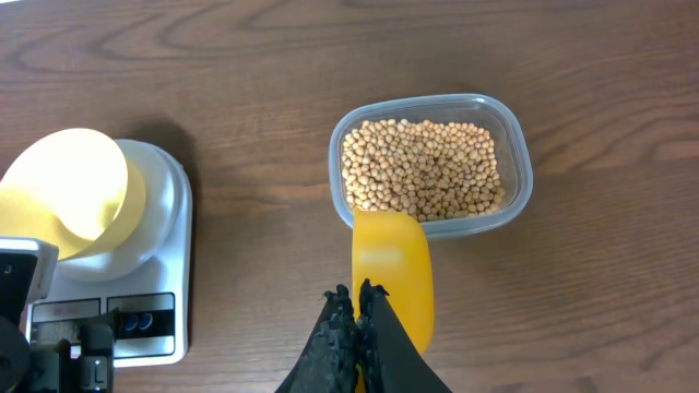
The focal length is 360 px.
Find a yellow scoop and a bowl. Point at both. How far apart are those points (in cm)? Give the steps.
Yellow scoop: at (71, 185), depth ≈ 33.5 cm
Bowl: at (478, 109), depth ≈ 30.8 cm
Difference in the image plane ≈ 38.3 cm
Depth difference = 33.5 − 30.8 = 2.7 cm
Total distance = √(difference in the image plane² + depth difference²) = √(38.3² + 2.7²) = 38.4 cm
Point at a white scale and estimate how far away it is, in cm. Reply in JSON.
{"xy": [132, 278], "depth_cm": 33.1}
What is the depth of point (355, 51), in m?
0.416
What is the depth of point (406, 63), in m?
0.405
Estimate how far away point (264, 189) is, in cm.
37.1
